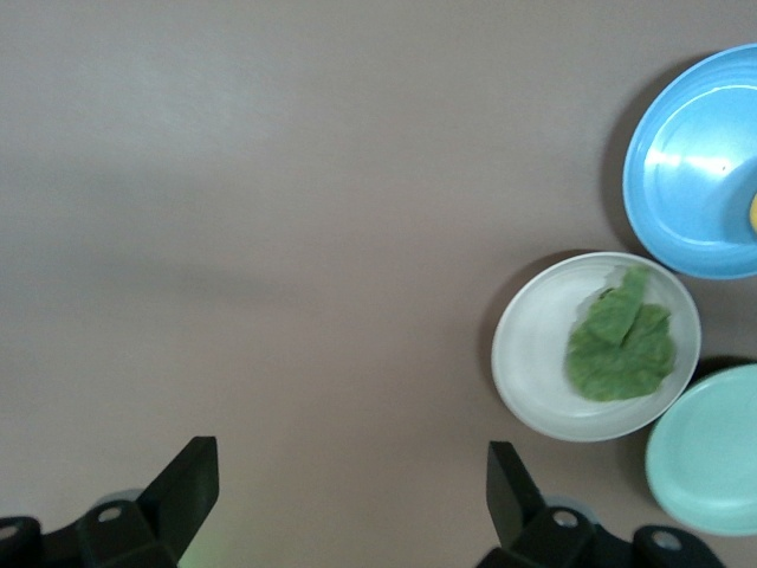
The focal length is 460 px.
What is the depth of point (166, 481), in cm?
12.2
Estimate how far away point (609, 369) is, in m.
0.455
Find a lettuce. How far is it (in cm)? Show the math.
Position in the image: (621, 349)
Endpoints: (569, 340), (668, 328)
Span in the image = √((668 − 569)² + (340 − 328)²) = 100 px
Actual span ≈ 9.4 cm
Depth = focal length × actual span ÷ span in the image = 460 × 9.4 ÷ 100 = 43.2 cm
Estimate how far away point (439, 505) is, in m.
0.526
